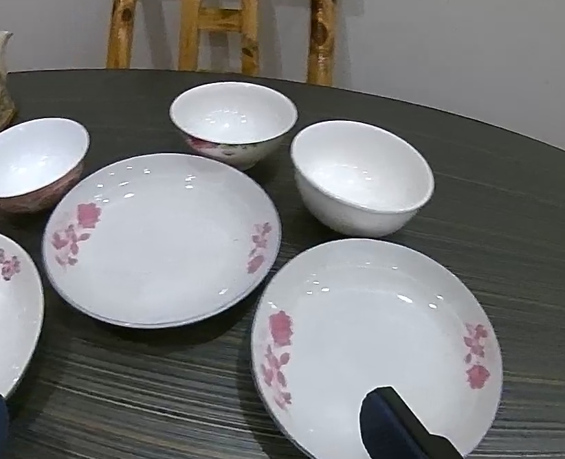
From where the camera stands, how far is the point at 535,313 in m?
0.32

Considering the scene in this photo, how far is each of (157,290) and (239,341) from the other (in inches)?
2.67

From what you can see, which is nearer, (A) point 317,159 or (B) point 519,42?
(A) point 317,159

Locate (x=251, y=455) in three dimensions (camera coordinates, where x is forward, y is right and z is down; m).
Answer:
(0.216, -0.013, 0.127)

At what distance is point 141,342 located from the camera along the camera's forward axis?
255mm

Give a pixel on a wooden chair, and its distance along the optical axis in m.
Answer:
[229,2], 0.624 m

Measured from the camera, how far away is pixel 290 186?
381 mm

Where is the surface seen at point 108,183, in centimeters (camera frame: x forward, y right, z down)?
(32.5, -14.0, -4.0)

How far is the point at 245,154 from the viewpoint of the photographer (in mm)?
344

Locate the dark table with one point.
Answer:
(545, 215)

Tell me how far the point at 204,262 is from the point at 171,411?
0.373 ft

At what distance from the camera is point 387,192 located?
1.158 ft

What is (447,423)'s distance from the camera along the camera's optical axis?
234 millimetres

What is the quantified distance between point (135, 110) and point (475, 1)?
55.4 cm

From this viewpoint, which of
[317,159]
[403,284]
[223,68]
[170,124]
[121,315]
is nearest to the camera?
[121,315]

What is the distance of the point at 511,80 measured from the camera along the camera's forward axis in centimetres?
64.3

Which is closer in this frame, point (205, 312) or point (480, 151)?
point (205, 312)

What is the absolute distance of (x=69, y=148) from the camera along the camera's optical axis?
335mm

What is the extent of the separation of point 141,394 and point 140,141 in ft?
0.88
